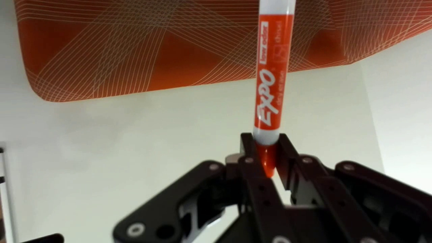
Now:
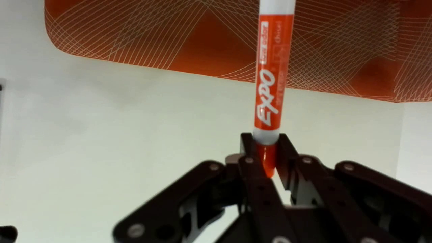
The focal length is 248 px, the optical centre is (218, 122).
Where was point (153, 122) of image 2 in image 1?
[147, 142]
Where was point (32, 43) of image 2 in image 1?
[21, 102]
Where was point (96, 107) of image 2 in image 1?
[92, 142]
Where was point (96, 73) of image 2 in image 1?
[85, 112]
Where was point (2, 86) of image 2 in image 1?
[3, 149]
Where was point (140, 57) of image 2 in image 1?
[120, 87]
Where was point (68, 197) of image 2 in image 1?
[88, 232]
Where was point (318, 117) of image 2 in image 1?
[290, 96]
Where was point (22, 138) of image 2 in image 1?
[32, 190]
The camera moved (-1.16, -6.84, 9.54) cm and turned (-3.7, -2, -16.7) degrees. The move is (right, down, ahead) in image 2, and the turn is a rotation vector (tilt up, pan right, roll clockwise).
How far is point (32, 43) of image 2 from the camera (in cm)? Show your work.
Match in image 1: (21, 102)
Lens distortion: small
Without the rotation = (21, 102) rotated by (3.7, 2, 16.7) degrees = (48, 33)
Parallax in x = 48 - 32 = 16 px
Pixels from centre = 48 - 218 = -170 px
Depth = (focal length * move right - pixels from centre * move ahead) / parallax = (248 * (-1.16) - (-170) * 9.54) / 16 = (-287.68 - (-1621.8)) / 16 = 1334.12 / 16 = 83.4 cm
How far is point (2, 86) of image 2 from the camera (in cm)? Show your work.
Match in image 1: (3, 149)
Lens distortion: small
Without the rotation = (3, 149) rotated by (3.7, 2, 16.7) degrees = (21, 73)
Parallax in x = 21 - 2 = 19 px
Pixels from centre = 21 - 218 = -197 px
Depth = (focal length * move right - pixels from centre * move ahead) / parallax = (248 * (-1.16) - (-197) * 9.54) / 19 = (-287.68 - (-1879.38)) / 19 = 1591.7 / 19 = 83.8 cm
